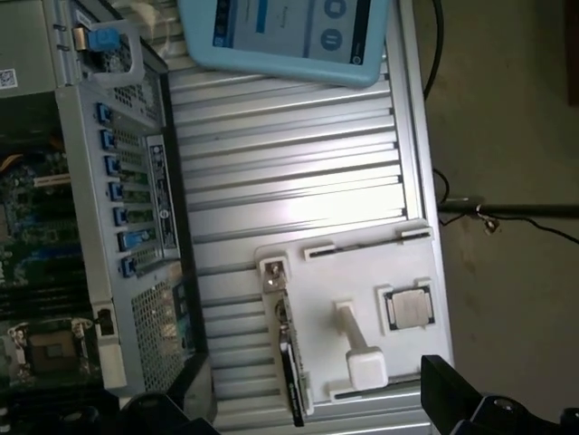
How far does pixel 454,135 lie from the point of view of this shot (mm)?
Its depth is about 1253 mm.
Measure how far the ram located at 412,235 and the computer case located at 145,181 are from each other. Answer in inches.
My estimate is 11.9 in.
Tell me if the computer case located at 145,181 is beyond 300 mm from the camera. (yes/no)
yes
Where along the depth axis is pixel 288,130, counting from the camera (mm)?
Roughly 417 mm.
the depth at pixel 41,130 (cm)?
Looks like 34.9 cm.
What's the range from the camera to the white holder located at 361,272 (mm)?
Its depth is about 416 mm.
